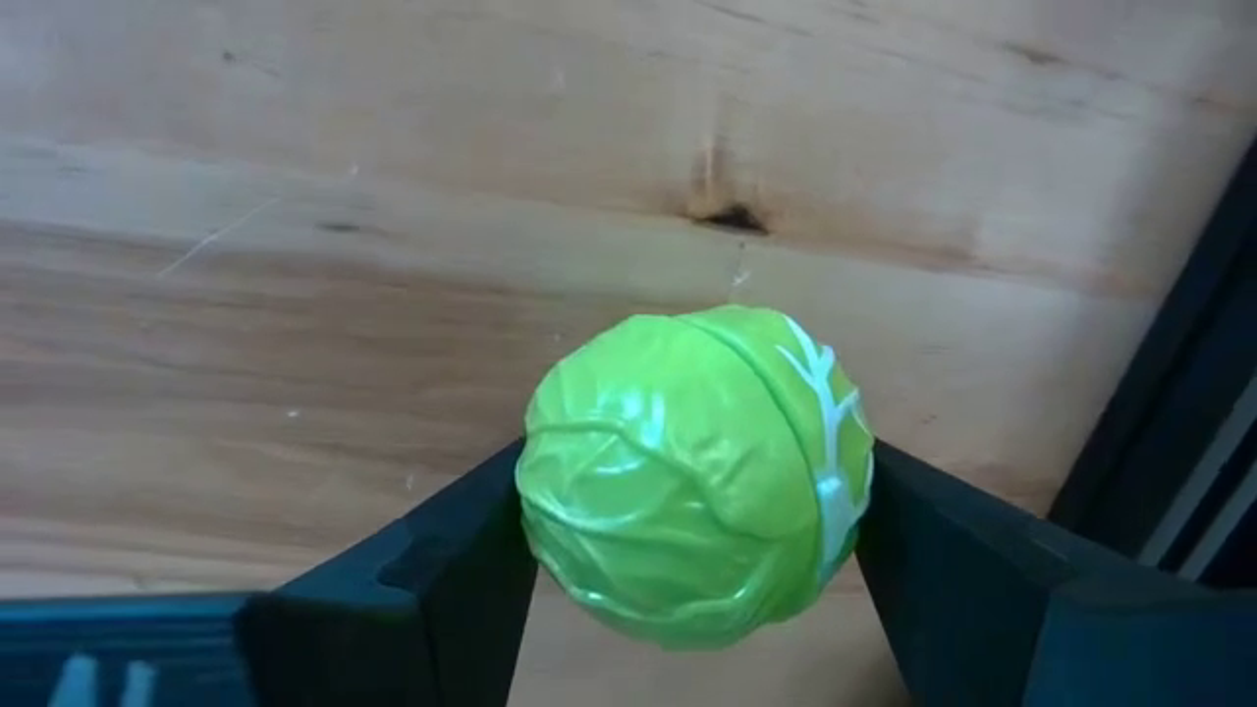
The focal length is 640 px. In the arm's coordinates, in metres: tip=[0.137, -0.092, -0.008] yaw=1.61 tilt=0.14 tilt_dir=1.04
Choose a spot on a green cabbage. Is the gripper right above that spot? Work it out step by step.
Green cabbage: at (686, 478)
Spot straight below the gripper: (699, 465)
Error right in the image ≈ -0.008 m
Error up in the image ≈ 0.018 m (measured in the arm's xy plane; from this camera angle, the point appears below the landing spot)
Image right, in the arm's axes = (cos(yaw), sin(yaw)) = (cos(1.61), sin(1.61)) = (-0.039, 0.999)
Image up, in the arm's axes = (-sin(yaw), cos(yaw)) = (-0.999, -0.039)
Move = error right × image right + error up × image up = -0.008 × (-0.039, 0.999) + 0.018 × (-0.999, -0.039) = (-0.018, -0.009) m
Target = tip + move = (0.137, -0.092) + (-0.018, -0.009) = (0.119, -0.101) m
Length of the move = √((-0.018)² + (-0.009)²) = 0.02012 m
Lined up (within 0.02 m)? 0.02012 ≥ 0.02, so no
